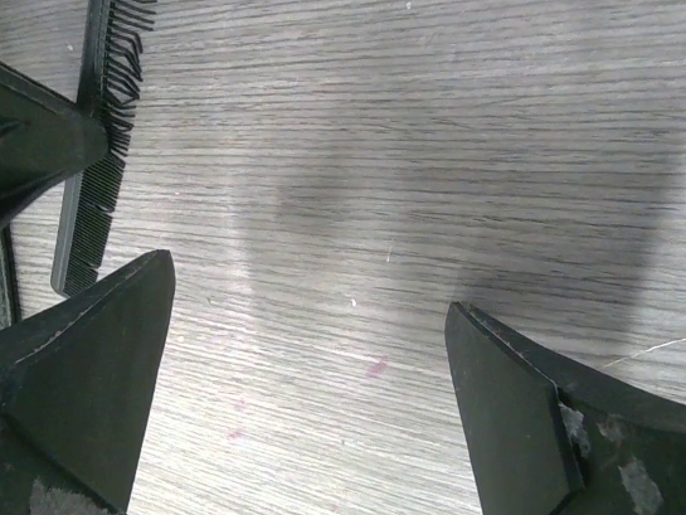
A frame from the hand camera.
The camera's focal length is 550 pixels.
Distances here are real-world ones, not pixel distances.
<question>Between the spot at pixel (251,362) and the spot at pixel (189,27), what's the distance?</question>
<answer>11.3 centimeters</answer>
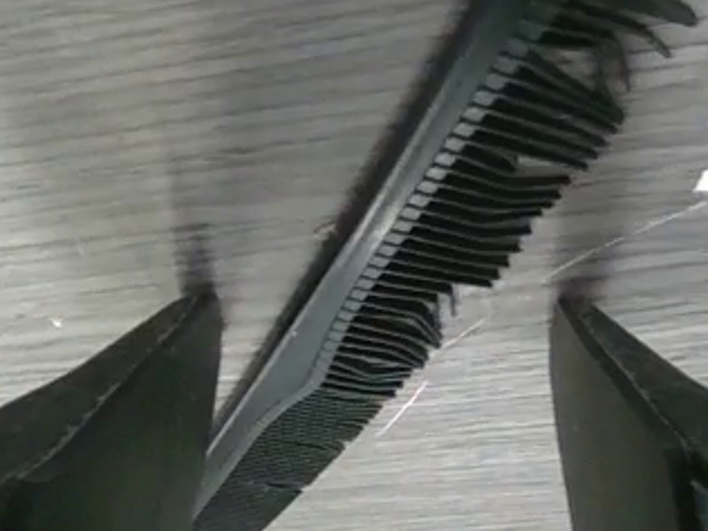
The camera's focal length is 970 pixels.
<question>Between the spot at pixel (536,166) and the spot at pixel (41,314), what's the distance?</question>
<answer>8.2 centimeters</answer>
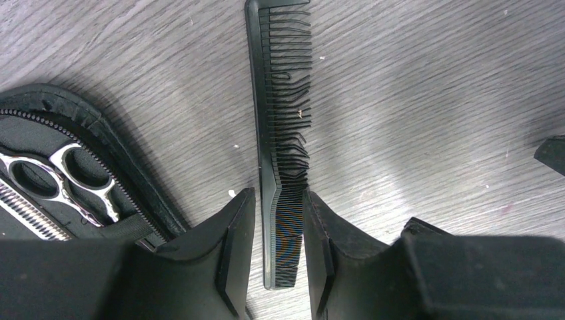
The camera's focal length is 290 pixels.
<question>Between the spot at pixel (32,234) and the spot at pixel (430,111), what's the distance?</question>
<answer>21.9 centimeters</answer>
